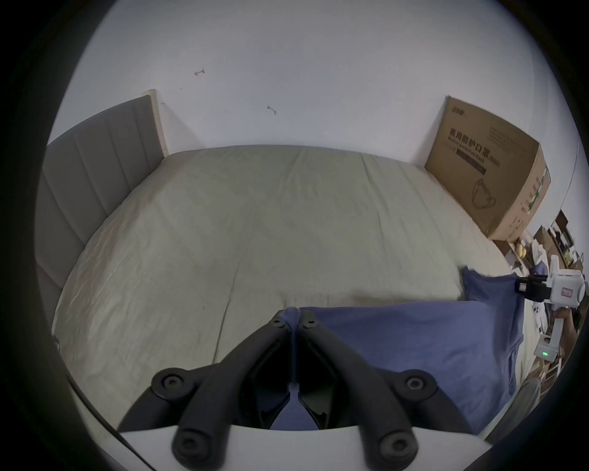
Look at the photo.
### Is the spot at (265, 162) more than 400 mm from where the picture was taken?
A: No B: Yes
B: Yes

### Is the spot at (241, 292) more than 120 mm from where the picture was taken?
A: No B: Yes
B: Yes

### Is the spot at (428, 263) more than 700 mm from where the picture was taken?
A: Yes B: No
B: No

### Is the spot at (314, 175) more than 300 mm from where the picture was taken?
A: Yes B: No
A: Yes

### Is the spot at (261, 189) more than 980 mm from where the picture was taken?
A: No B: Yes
A: No

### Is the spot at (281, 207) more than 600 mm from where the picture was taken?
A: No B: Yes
A: No

